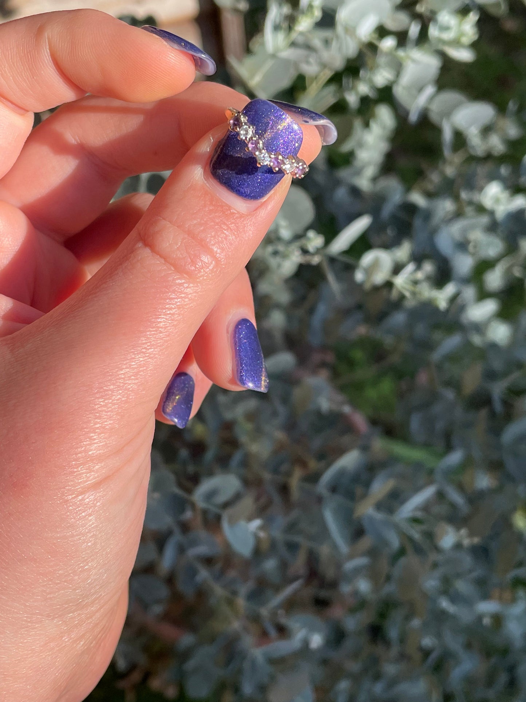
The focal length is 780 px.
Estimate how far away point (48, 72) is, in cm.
17.0
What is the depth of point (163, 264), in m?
0.142
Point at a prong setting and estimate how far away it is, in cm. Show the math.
Position in the image: (260, 149)
Opposite edges: (226, 114), (301, 177)
Size in pixels = sqrt((301 - 226)^2 + (177 - 114)^2) = 98 px
Real size: about 1.8 cm
Depth = focal length * real size / size in pixels = 780 * 1.8 / 98 = 14.3 cm
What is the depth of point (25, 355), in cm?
14.4
